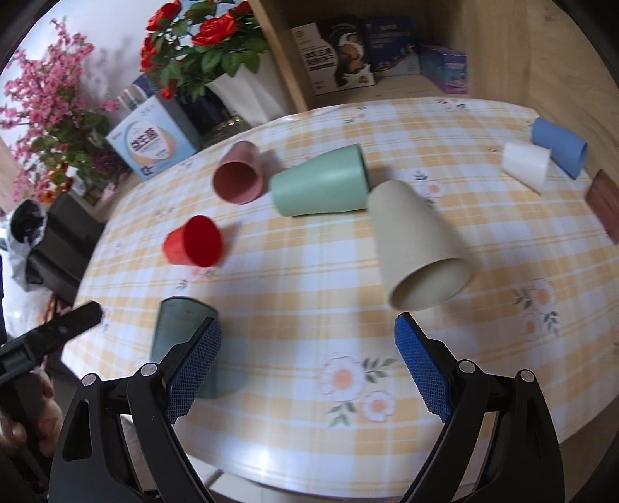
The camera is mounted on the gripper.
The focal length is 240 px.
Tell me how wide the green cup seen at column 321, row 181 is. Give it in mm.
62 millimeters.
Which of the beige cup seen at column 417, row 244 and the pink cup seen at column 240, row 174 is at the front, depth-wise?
The beige cup.
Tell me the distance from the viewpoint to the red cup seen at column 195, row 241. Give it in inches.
10.5 inches.
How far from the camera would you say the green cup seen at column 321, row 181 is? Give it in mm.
231 millimeters.
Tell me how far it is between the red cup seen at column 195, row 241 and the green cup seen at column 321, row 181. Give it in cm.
16.3 centimeters.
